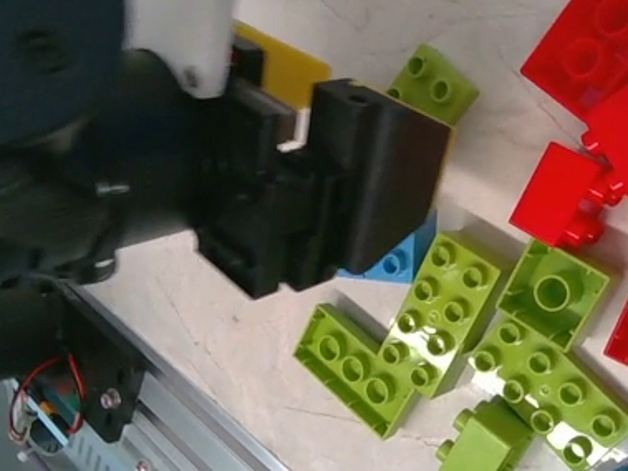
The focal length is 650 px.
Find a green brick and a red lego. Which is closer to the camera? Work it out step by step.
Green brick: pixel (582, 420), depth ≈ 24.4 cm
Red lego: pixel (607, 38), depth ≈ 21.7 cm
Compare the depths: 21.7 < 24.4
Closer: red lego
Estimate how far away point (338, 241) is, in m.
0.213
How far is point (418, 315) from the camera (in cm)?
27.0
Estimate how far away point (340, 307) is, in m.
0.319
